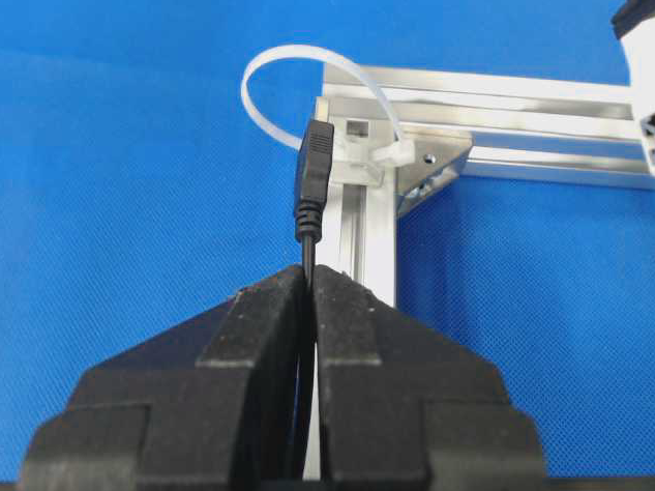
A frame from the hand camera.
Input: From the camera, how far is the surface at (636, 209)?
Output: about 25.5 centimeters
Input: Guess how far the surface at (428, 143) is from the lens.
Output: about 24.1 centimeters
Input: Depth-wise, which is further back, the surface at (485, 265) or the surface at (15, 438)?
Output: the surface at (485, 265)
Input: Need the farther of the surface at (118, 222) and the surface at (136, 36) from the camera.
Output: the surface at (136, 36)
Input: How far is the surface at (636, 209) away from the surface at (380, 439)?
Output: about 21.8 centimeters
